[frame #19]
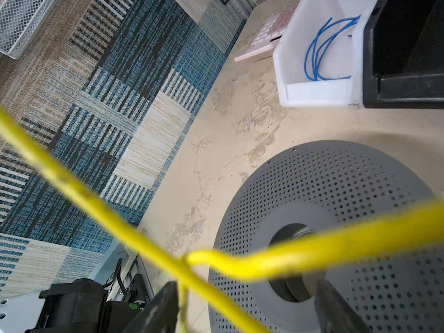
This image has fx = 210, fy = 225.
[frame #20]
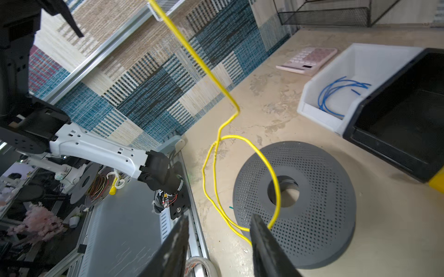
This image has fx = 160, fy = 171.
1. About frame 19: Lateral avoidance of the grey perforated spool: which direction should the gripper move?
left
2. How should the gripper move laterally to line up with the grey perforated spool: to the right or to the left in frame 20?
right
